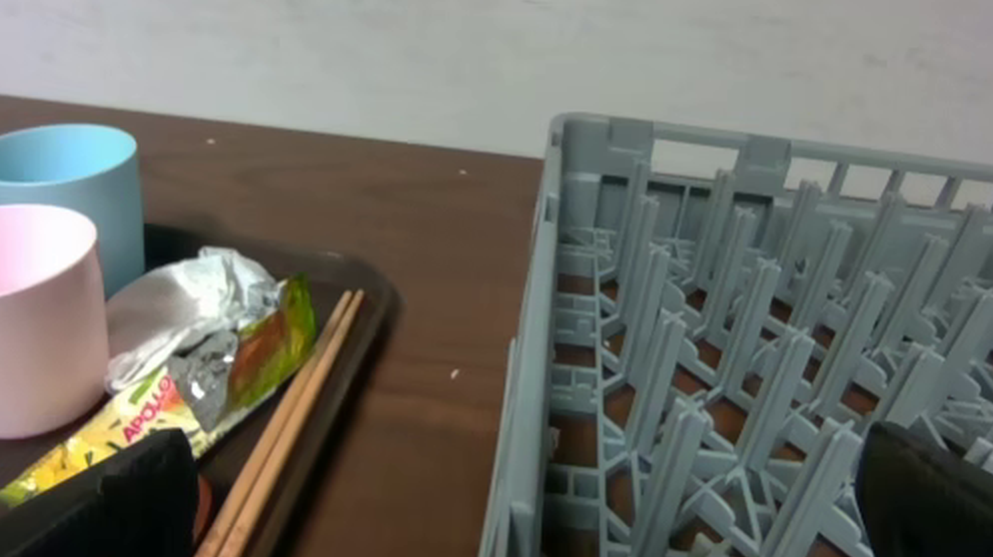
(1) If the gripper moves 7.7 centimeters in the direction it points, is it still short of the pink cup at (40, 340), or not? True or false?
Solution: True.
(2) Side of the pink cup at (40, 340) with respect to the end effector: left or right? Tell me briefly.
Solution: Hmm, left.
